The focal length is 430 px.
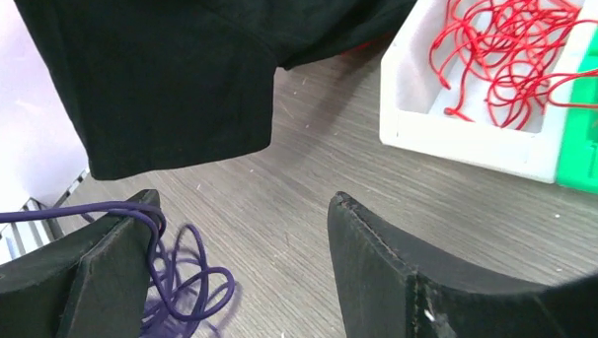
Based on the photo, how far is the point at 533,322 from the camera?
0.052m

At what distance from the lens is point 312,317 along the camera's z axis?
1.084ft

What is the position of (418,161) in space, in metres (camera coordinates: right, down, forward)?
(0.096, -0.007, 0.359)

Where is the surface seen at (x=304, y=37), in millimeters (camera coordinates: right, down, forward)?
(4, -110, 356)

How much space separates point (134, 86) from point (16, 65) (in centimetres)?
40.7

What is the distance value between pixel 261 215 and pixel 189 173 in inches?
5.07

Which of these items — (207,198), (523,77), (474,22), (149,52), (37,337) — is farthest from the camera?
(207,198)

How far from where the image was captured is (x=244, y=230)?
407 mm

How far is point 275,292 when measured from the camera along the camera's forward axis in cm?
35.6

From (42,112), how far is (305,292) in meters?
0.513

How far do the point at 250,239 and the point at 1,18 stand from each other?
0.470 metres

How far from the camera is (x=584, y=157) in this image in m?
0.258

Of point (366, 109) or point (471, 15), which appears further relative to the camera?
point (366, 109)

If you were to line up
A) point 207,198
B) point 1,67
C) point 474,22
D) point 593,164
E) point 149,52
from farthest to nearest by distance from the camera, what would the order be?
point 1,67
point 207,198
point 474,22
point 149,52
point 593,164

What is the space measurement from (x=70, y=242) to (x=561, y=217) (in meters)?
0.294

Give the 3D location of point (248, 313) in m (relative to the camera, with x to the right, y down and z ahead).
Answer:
(-0.043, 0.120, 0.356)

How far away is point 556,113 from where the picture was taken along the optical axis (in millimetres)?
261

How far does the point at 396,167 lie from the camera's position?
1.199 feet

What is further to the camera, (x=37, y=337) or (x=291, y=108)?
(x=291, y=108)

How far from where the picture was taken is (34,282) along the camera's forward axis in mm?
66

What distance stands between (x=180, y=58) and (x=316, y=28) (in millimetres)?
127

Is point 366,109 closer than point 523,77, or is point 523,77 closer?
point 523,77

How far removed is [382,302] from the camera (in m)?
0.094
